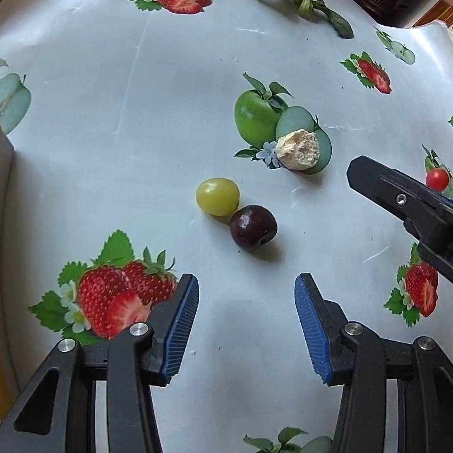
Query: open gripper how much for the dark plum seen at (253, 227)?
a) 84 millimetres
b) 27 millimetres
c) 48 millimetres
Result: b
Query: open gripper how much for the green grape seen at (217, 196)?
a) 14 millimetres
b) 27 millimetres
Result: b
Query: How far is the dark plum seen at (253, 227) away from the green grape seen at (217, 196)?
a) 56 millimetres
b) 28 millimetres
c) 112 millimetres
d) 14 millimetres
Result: b
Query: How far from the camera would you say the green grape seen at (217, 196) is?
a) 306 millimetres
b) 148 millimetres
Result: b
